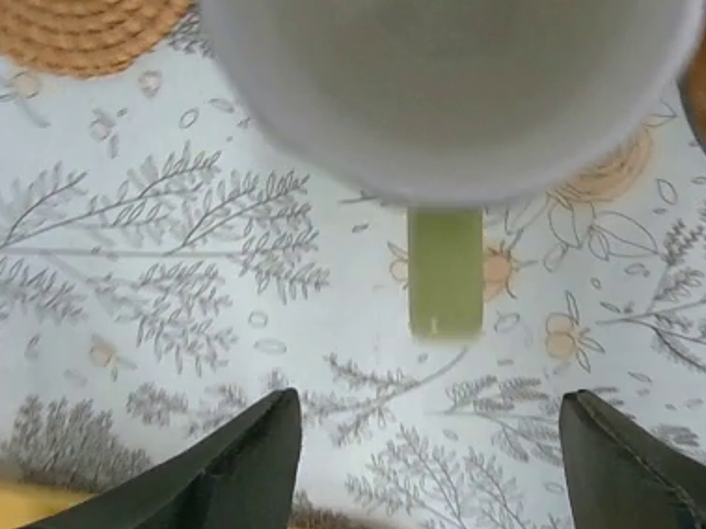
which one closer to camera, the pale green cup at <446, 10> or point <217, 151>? pale green cup at <446, 10>
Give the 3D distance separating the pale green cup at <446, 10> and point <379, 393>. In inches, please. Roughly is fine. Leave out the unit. 5
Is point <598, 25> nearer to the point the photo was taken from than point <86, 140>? yep
